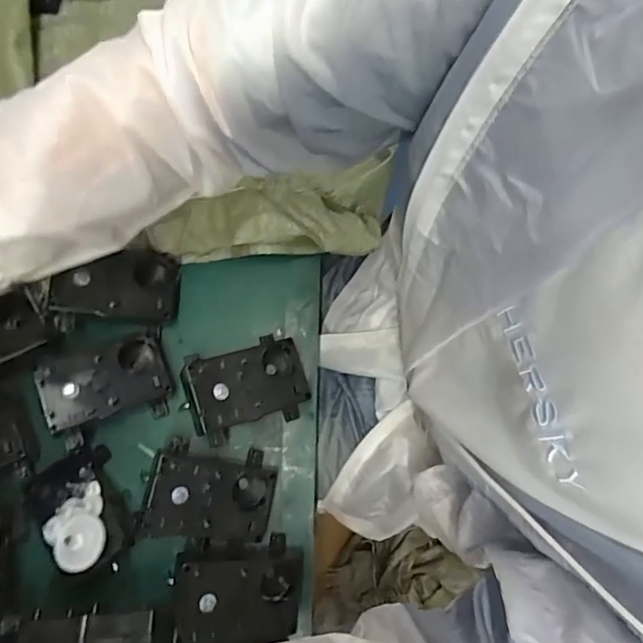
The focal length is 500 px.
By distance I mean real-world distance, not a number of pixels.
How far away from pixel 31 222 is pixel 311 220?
240 mm

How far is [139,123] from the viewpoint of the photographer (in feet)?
0.97

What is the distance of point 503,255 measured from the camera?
0.839ft

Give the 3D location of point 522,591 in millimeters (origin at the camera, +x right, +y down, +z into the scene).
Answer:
(111, 149, 275)

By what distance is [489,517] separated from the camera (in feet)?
1.13

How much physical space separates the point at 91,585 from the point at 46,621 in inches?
1.64

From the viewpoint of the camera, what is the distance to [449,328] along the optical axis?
1.084 ft

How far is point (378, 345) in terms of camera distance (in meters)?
0.55

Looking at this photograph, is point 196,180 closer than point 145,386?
Yes

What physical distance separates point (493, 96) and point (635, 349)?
0.419 ft

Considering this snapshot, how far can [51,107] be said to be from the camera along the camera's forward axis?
0.927 ft

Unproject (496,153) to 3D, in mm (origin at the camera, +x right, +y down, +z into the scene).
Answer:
(85, -81, 240)

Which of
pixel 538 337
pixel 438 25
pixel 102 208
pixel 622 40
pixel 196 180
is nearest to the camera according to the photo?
pixel 622 40

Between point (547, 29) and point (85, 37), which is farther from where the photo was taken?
point (85, 37)

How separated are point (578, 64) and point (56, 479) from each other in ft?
1.56

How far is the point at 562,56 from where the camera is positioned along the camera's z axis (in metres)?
0.20

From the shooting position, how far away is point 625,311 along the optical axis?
208mm

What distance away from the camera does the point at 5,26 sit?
0.46 m

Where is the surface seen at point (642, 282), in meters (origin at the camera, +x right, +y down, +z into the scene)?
(0.128, -0.016, 0.198)

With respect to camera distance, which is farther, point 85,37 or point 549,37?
point 85,37

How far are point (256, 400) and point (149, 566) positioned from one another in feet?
0.56

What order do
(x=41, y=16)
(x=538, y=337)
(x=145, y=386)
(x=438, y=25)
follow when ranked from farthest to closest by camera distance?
(x=41, y=16), (x=145, y=386), (x=538, y=337), (x=438, y=25)

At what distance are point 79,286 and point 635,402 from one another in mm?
403
